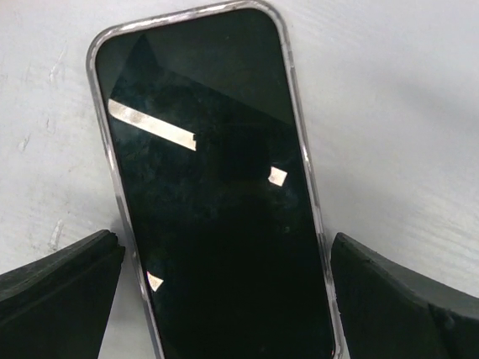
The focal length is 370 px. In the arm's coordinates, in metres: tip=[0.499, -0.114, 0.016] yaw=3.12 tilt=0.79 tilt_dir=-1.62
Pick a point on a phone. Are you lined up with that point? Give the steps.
Phone: at (191, 68)
Spot straight below the gripper: (222, 238)
Error right in the image ≈ -0.011 m
Error up in the image ≈ 0.067 m
Image right, in the arm's axes = (cos(yaw), sin(yaw)) = (cos(3.12), sin(3.12)) = (-1.000, 0.022)
Image up, in the arm's axes = (-sin(yaw), cos(yaw)) = (-0.022, -1.000)
Move = error right × image right + error up × image up = -0.011 × (-1.000, 0.022) + 0.067 × (-0.022, -1.000) = (0.010, -0.067) m
New position = tip + move = (0.499, -0.114) + (0.010, -0.067) = (0.509, -0.181) m
Length of the move = √(0.010² + (-0.067)²) = 0.068 m
Lined up (within 0.02 m)? 0.068 ≥ 0.02, so no
